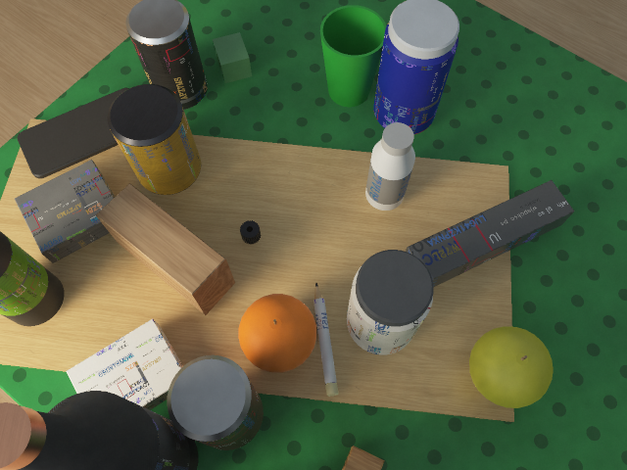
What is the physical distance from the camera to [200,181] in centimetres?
66.9

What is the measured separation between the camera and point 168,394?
1.501 feet

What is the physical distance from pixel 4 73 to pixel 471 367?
1431mm

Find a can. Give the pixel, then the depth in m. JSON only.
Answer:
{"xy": [155, 138], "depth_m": 0.564}

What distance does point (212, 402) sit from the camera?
0.45 meters

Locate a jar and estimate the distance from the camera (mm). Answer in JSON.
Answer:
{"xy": [389, 301], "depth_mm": 487}

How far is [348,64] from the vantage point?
627 millimetres

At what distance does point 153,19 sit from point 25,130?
213 mm

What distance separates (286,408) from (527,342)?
9.35 inches

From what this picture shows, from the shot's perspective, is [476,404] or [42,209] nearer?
[476,404]

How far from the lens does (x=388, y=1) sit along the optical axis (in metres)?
0.78

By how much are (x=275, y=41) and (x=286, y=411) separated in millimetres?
464

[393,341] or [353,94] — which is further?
[353,94]

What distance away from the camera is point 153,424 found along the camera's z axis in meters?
0.42

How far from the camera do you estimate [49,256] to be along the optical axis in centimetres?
61.4

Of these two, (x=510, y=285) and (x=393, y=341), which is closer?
(x=393, y=341)

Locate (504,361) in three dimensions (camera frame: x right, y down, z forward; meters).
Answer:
(0.171, 0.114, 0.518)

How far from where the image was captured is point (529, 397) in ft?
1.70

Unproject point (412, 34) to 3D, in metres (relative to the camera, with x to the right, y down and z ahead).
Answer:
(0.097, -0.196, 0.567)
